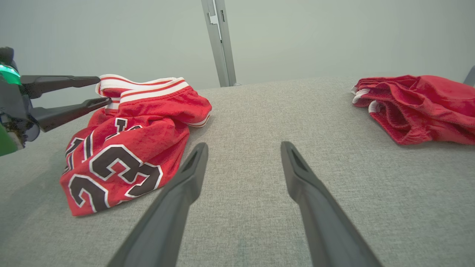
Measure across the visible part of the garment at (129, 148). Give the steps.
True span ≈ 18.5 cm
Endpoints: (101, 210), (162, 79)
Apparent span = sqrt((162 - 101)^2 + (210 - 79)^2) = 145 px
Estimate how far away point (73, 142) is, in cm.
22.4
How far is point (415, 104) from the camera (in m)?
0.188
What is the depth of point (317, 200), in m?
0.071
